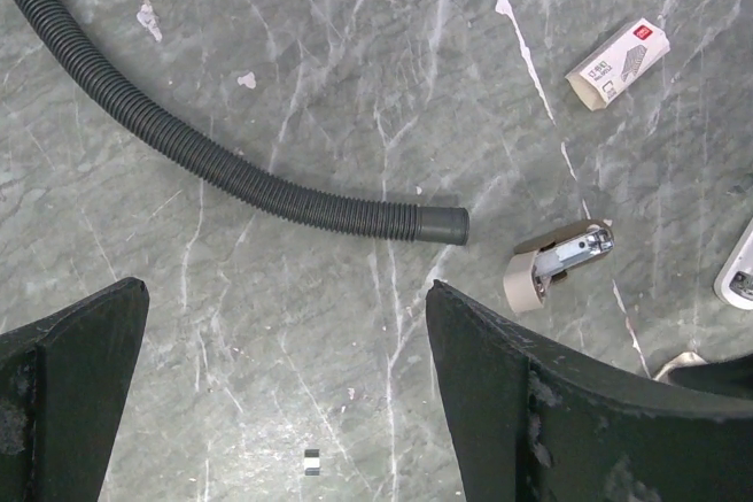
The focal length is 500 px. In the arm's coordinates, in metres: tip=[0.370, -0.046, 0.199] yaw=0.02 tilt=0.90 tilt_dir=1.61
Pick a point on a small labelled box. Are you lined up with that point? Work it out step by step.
Small labelled box: pixel (621, 60)
Spot straight below the gripper: (301, 260)
Gap right in the image: about 0.201 m
Gap up in the image: about 0.128 m
Image right, in the arm's axes = (cos(yaw), sin(yaw)) = (cos(0.02), sin(0.02)) = (1.000, 0.020)
Image up, in the arm's axes = (-sin(yaw), cos(yaw)) = (-0.020, 1.000)
Move = gap right * image right + gap up * image up = 0.201 * (1.000, 0.020) + 0.128 * (-0.020, 1.000) = (0.198, 0.132) m
New position = tip + move = (0.370, -0.046) + (0.198, 0.132) = (0.568, 0.086) m
Distance to move = sqrt(0.198^2 + 0.132^2) = 0.238 m
Lined up (within 0.02 m)? 0.238 >= 0.02, so no
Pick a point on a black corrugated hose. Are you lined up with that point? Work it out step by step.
Black corrugated hose: pixel (391, 221)
Spot straight below the gripper: (301, 260)
Gap right in the image: about 0.058 m
Gap up in the image: about 0.026 m
Image right, in the arm's axes = (cos(yaw), sin(yaw)) = (cos(0.02), sin(0.02)) = (1.000, 0.020)
Image up, in the arm's axes = (-sin(yaw), cos(yaw)) = (-0.020, 1.000)
Move = gap right * image right + gap up * image up = 0.058 * (1.000, 0.020) + 0.026 * (-0.020, 1.000) = (0.057, 0.027) m
New position = tip + move = (0.370, -0.046) + (0.057, 0.027) = (0.427, -0.019) m
Distance to move = sqrt(0.057^2 + 0.027^2) = 0.063 m
Lined up (within 0.02 m)? 0.063 >= 0.02, so no
